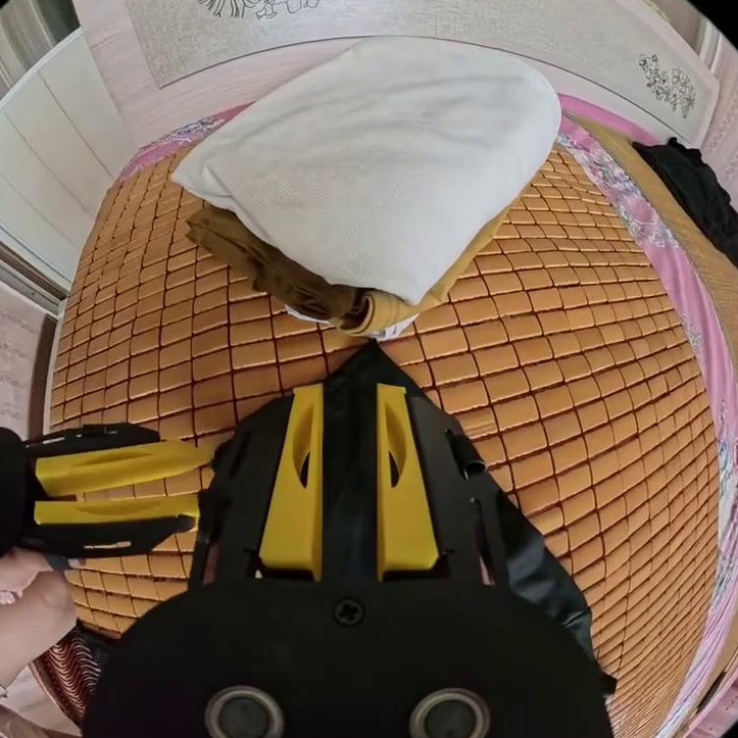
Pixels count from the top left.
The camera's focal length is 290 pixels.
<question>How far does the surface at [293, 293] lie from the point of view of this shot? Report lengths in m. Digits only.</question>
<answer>0.236</answer>
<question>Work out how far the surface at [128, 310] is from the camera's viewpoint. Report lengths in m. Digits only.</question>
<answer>0.283</answer>
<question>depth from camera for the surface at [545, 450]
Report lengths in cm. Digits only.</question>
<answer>23.7</answer>
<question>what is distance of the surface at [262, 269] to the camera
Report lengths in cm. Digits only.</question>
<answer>24.5</answer>
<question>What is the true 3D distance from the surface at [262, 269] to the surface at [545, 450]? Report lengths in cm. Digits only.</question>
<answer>31.3</answer>
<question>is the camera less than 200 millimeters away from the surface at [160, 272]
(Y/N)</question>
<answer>N</answer>
